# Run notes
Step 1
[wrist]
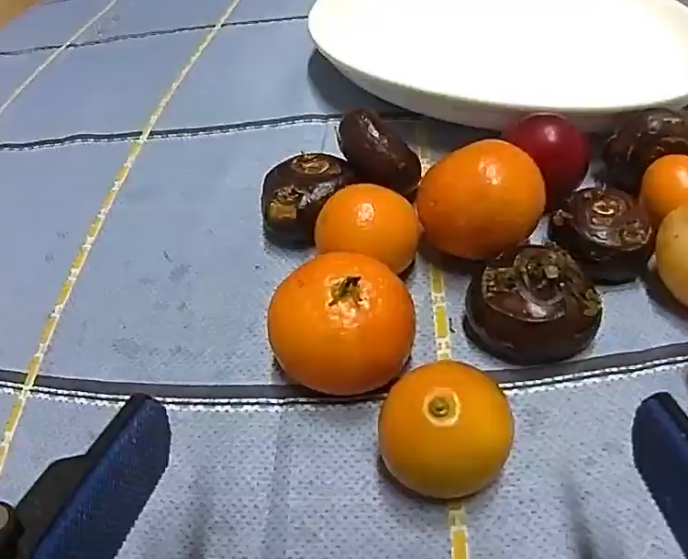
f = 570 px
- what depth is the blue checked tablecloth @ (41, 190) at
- 28.3 cm, roughly.
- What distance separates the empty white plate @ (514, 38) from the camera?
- Roughly 33.8 cm from the viewpoint.
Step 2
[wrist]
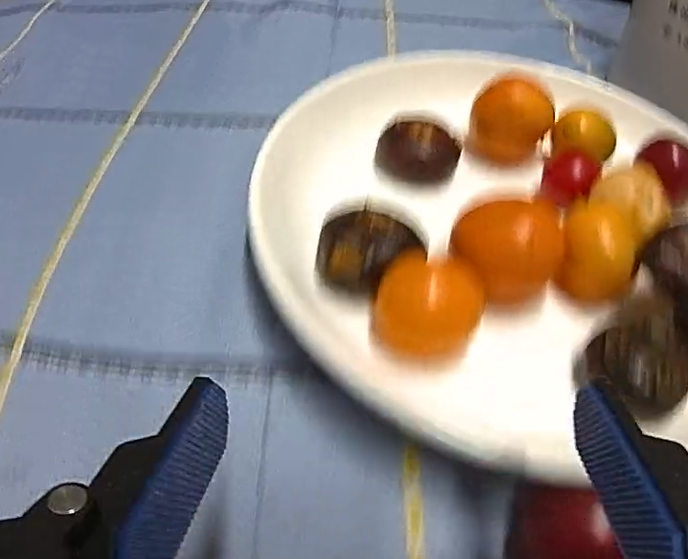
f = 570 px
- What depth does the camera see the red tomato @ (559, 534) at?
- That's 13.8 cm.
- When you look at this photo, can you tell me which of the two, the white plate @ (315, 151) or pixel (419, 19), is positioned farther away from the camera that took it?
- My answer is pixel (419, 19).
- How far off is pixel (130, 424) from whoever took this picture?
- Pixel (130, 424) sits about 18.9 cm away.
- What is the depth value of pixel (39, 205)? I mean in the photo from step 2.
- It's roughly 26.1 cm from the lens.
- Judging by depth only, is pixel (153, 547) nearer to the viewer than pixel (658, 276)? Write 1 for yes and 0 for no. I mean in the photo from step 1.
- 1
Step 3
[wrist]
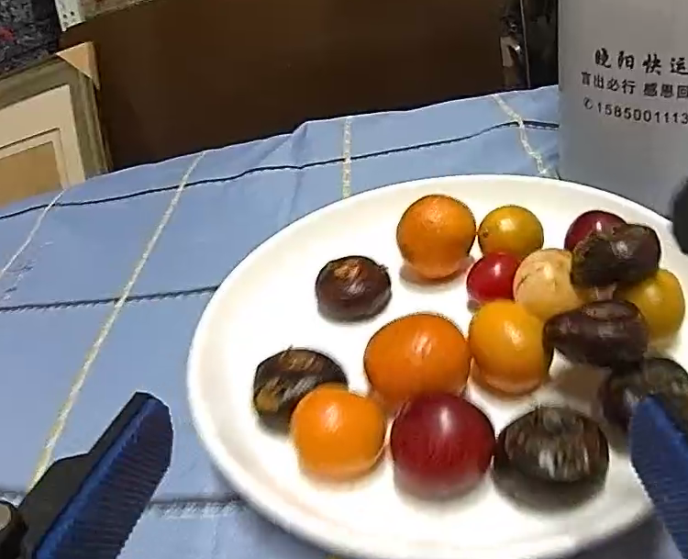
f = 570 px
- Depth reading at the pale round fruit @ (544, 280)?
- Looks like 24.2 cm.
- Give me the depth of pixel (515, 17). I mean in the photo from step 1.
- Close to 36.3 cm.
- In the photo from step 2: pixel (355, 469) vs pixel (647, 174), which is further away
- Pixel (647, 174), I'd say.
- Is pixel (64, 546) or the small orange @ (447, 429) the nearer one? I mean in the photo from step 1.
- Should be pixel (64, 546).
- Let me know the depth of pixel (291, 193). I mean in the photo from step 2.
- Pixel (291, 193) sits about 23.7 cm away.
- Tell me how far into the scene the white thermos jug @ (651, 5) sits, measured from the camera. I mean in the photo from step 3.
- I'd say 26.8 cm.
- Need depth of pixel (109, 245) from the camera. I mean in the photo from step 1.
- Close to 24.4 cm.
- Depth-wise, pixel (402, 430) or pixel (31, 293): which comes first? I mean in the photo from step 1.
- Pixel (402, 430) sits closer.
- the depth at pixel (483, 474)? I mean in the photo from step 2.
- I'd estimate 18.3 cm.
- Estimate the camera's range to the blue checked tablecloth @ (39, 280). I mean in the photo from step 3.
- 41.8 cm from the camera.
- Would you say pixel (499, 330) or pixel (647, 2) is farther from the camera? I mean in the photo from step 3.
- The farther one is pixel (647, 2).
